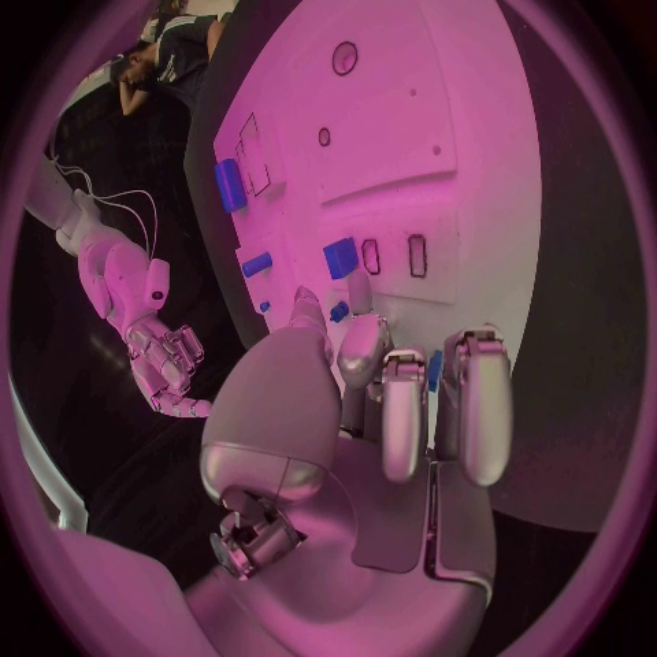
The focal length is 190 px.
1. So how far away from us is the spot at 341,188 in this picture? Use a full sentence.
From the viewpoint of this photo, the spot at 341,188 is 11.8 cm away.
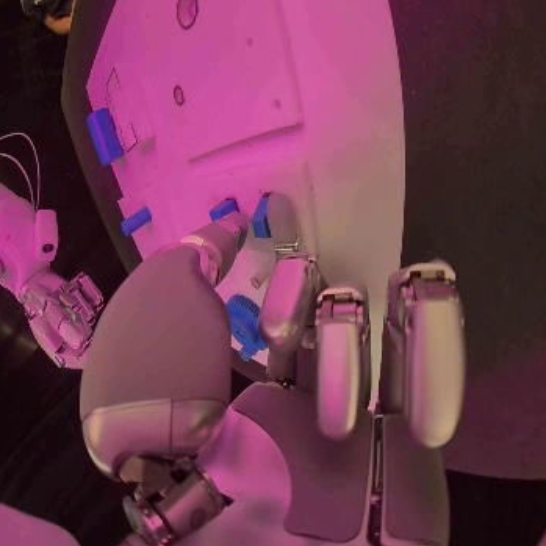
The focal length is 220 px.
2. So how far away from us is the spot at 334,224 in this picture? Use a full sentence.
From the viewpoint of this photo, the spot at 334,224 is 12.7 cm away.
